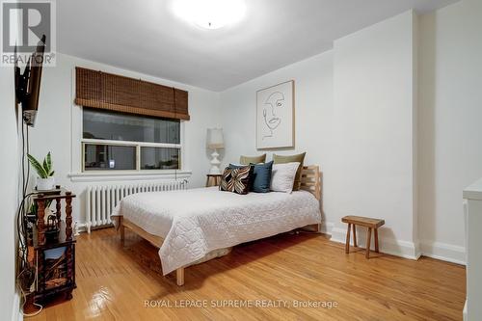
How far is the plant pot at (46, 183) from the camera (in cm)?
193.2
